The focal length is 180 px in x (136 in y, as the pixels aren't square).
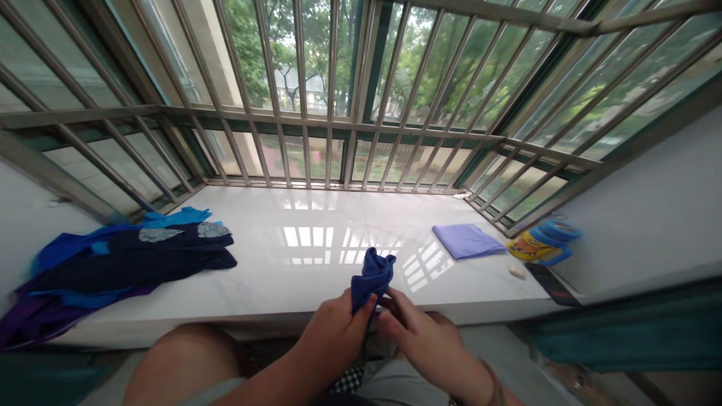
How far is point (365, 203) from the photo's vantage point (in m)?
1.109

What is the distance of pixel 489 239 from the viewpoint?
2.360ft

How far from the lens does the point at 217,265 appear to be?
0.518 meters

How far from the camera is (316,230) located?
53.22 inches

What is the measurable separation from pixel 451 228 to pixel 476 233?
0.101 m

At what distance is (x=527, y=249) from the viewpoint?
2.093ft

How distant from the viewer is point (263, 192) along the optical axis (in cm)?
93.4

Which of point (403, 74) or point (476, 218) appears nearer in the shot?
point (403, 74)

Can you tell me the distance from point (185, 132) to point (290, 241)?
1.094 meters

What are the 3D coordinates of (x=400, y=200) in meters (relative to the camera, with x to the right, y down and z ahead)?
(0.277, 0.022, 1.096)

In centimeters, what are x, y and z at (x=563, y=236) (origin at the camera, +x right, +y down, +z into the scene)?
(67.2, 16.8, 56.3)

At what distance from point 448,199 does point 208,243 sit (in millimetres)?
1154

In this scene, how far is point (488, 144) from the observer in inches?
35.12

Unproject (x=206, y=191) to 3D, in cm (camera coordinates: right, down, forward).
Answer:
(-80.5, -4.5, 94.5)

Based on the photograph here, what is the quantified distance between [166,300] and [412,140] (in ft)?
3.482

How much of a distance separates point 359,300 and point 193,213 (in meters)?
0.759

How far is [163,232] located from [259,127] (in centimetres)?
61.0

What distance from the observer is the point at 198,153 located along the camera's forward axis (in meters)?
0.821

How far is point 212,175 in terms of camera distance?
95.3cm
